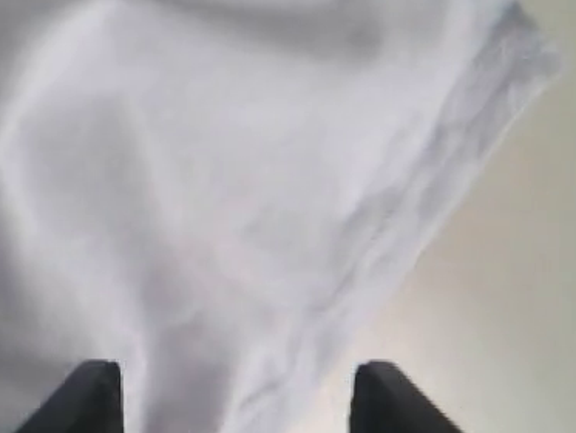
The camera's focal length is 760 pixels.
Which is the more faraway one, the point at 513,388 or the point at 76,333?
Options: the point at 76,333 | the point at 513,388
the point at 513,388
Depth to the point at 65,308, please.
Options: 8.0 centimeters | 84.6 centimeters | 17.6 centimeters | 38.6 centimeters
17.6 centimeters
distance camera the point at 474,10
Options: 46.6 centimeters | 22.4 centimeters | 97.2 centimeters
22.4 centimeters
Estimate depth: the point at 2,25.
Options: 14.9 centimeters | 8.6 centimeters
14.9 centimeters
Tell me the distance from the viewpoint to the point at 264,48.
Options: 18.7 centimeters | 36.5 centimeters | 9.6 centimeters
18.7 centimeters
